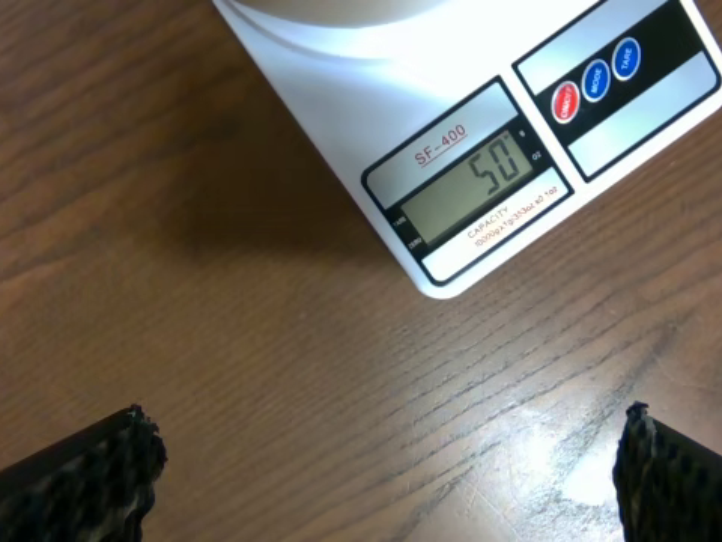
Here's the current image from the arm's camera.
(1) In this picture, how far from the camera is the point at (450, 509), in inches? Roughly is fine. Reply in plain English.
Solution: In this image, the depth of the point at (450, 509) is roughly 8 inches.
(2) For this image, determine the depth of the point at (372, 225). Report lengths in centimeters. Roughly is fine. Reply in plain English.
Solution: The estimated depth of the point at (372, 225) from the camera is 21 centimeters.
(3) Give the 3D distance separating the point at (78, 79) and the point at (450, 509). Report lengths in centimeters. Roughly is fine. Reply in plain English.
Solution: The estimated distance from the point at (450, 509) to the point at (78, 79) is 25 centimeters.
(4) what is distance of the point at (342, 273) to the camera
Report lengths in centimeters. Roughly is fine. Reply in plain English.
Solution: The point at (342, 273) has a depth from the camera of 22 centimeters.
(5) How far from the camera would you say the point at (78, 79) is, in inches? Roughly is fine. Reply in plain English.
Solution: Looking through the camera, the point at (78, 79) is about 9 inches away.
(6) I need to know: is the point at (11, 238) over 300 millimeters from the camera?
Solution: nope
